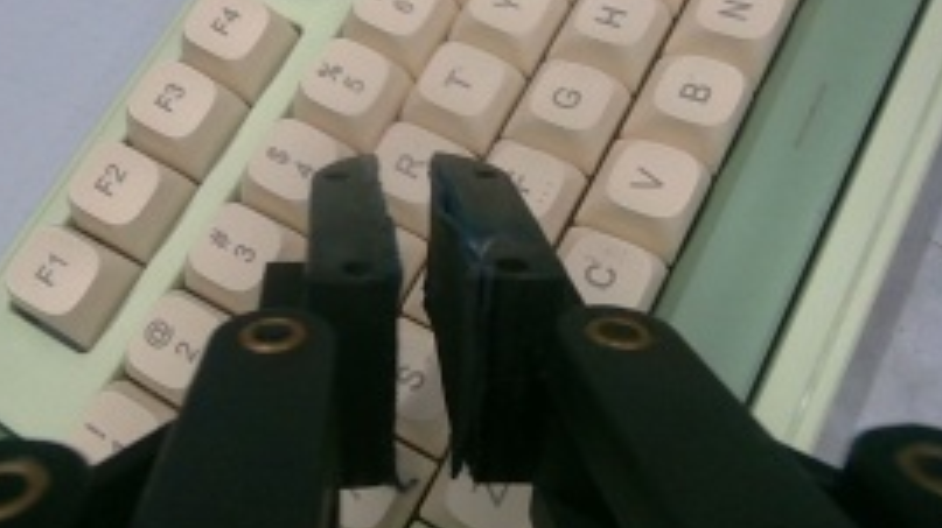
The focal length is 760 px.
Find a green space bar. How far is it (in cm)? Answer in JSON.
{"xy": [758, 229], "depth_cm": 12.1}
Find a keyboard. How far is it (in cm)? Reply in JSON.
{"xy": [670, 26], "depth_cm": 14.3}
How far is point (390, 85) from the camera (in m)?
0.140
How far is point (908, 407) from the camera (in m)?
0.132
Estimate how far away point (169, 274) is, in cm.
13.8
